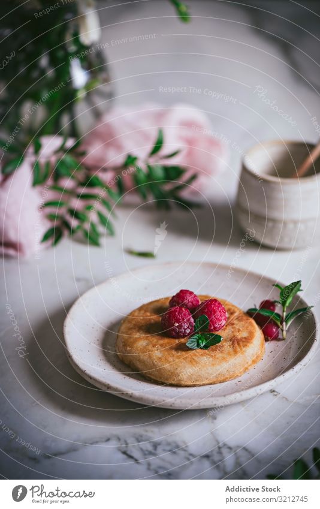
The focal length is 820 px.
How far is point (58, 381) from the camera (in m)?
0.58
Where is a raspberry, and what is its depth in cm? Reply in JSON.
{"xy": [213, 313], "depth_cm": 56.5}
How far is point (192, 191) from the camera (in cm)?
83.8
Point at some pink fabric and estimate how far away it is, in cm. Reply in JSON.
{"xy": [145, 132], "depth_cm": 81.9}
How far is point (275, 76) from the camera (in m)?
1.01
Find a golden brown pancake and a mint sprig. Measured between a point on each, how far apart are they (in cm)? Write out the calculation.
Golden brown pancake: at (183, 358), depth ≈ 54.6 cm
Mint sprig: at (284, 304), depth ≈ 59.1 cm
Gap in the image plane ≈ 8.2 cm
Depth gap = 59.1 − 54.6 = 4.5 cm
Total distance = √(gap in the image plane² + depth gap²) = √(8.2² + 4.5²) = 9.4 cm
